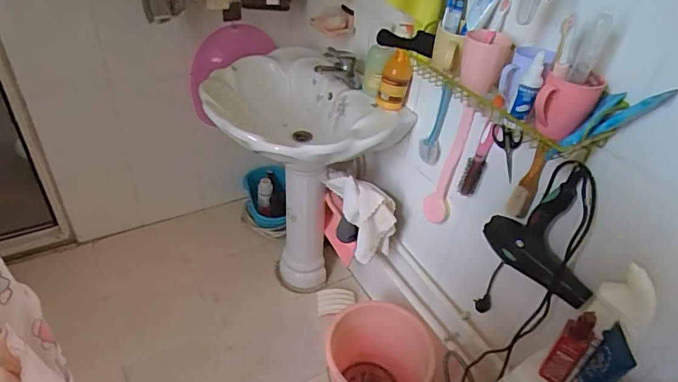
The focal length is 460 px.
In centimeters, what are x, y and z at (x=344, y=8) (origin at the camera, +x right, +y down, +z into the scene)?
(1.6, -50.3, 126.4)

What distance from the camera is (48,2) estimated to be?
4.182 feet

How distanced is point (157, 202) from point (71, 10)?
30.37 inches

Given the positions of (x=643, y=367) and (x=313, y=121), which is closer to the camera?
(x=643, y=367)

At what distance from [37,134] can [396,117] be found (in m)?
1.157

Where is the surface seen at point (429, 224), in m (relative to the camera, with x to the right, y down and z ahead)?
(0.261, 0.097, 1.314)

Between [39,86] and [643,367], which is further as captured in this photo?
[39,86]

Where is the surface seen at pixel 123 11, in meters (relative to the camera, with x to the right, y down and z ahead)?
(-0.604, -0.504, 1.283)

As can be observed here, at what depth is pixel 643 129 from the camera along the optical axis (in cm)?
75.3

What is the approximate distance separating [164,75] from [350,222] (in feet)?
2.480

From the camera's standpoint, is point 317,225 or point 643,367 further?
point 317,225

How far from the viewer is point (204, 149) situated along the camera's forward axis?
180.3 cm

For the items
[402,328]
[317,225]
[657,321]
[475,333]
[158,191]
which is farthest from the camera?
[158,191]

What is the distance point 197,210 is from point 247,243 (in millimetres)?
277

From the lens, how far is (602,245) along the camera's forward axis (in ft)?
2.873

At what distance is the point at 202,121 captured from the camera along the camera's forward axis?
1.658 meters

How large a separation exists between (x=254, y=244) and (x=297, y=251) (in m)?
0.319

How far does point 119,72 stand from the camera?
4.691 feet

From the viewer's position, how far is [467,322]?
1267 millimetres

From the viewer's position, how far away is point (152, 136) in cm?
160.1

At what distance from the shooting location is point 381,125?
1.160 meters

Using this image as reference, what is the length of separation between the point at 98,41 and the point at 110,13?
112 millimetres

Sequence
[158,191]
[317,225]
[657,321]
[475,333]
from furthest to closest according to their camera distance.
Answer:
[158,191] > [317,225] > [475,333] > [657,321]
